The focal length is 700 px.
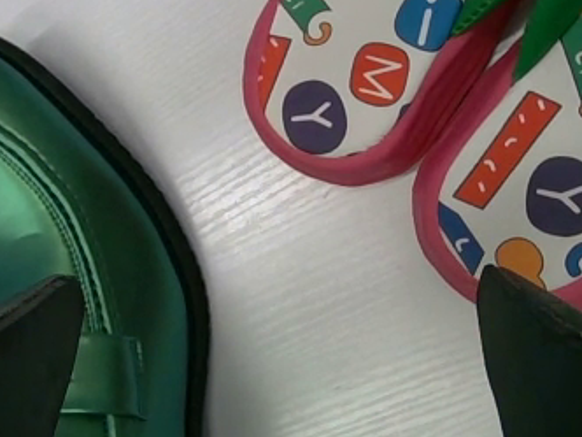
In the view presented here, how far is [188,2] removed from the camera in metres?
0.304

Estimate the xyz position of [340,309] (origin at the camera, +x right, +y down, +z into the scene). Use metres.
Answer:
(0.021, 0.039, 0.296)

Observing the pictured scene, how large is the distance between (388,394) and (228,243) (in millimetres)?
94

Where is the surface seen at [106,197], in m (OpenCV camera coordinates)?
(-0.077, -0.009, 0.290)

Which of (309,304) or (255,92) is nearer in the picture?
(255,92)

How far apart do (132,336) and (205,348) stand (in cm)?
4.7

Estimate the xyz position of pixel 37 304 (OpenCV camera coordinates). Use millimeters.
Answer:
(-46, 15, 126)

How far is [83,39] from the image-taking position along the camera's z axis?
322mm

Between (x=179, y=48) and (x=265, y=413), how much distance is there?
0.167 metres

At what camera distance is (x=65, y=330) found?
14.1 centimetres

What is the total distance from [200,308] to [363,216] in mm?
84

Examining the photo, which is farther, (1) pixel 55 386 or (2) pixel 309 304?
(2) pixel 309 304

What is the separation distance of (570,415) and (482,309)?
0.047 m

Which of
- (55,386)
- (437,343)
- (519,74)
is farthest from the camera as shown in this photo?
(437,343)

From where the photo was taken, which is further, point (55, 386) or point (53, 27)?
point (53, 27)

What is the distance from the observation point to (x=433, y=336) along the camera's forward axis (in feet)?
0.935

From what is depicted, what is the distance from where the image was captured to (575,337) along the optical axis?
0.328ft

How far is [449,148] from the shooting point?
0.792 feet

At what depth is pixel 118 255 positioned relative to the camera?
283 mm

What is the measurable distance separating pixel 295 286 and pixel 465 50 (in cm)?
12.3

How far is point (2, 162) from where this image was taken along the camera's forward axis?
281 mm

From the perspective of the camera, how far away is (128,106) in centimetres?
31.8

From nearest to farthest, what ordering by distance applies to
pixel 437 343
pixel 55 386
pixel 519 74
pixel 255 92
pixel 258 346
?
pixel 55 386, pixel 519 74, pixel 255 92, pixel 437 343, pixel 258 346
